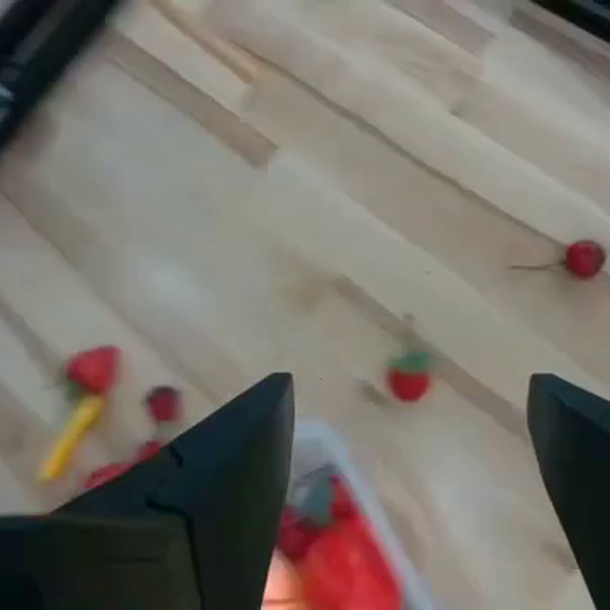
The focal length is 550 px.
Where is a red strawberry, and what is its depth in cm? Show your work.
Pixel: (92, 366)
Endpoints: (92, 349), (92, 392)
Span in the image = 392 - 349 = 43 px
Real span ≈ 3.0 cm
Distance = focal length * real span / span in the image = 550 * 3.0 / 43 = 38.4 cm
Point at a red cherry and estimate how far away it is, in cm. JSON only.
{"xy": [585, 253], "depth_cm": 32.4}
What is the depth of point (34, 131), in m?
0.45
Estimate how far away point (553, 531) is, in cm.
31.6
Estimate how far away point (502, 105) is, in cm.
36.9
